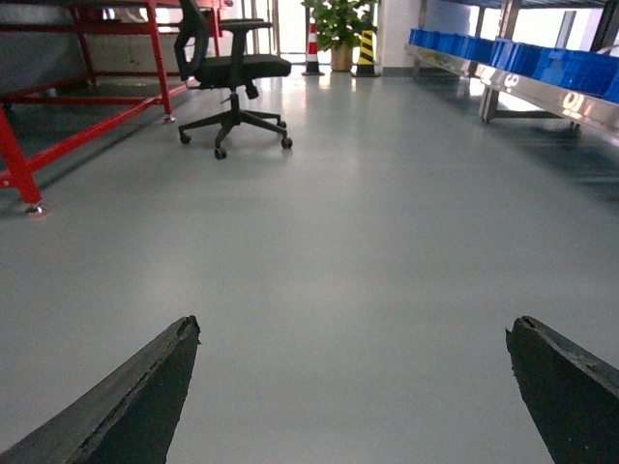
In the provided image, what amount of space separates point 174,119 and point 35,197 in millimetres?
1358

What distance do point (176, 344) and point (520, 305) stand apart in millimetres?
1095

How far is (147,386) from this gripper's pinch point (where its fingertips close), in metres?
0.05

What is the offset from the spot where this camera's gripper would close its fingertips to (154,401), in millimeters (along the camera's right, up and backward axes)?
(-43, -11, 20)

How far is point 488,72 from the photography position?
2.24 meters

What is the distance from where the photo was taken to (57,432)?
0.07 metres

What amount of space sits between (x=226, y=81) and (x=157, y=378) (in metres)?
2.04

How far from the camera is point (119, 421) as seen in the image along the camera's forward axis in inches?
2.80

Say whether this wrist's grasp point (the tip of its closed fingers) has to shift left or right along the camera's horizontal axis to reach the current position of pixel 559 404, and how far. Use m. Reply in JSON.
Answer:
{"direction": "right", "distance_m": 0.042}

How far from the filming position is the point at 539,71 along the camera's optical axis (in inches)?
71.20

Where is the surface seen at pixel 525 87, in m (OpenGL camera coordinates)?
(1.024, 0.753, -1.878)

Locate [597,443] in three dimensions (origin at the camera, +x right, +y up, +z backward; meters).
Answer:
(0.052, -0.037, -0.071)

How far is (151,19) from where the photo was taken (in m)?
2.32

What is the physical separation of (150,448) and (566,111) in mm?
1939

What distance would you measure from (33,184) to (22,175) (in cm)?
4.9

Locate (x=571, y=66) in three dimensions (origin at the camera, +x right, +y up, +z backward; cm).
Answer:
(106.1, 73.0, -160.1)

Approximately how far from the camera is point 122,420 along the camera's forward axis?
7.2cm

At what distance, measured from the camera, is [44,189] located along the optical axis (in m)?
1.64

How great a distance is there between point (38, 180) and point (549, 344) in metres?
2.13

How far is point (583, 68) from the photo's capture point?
1563 millimetres

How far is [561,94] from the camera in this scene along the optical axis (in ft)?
5.32
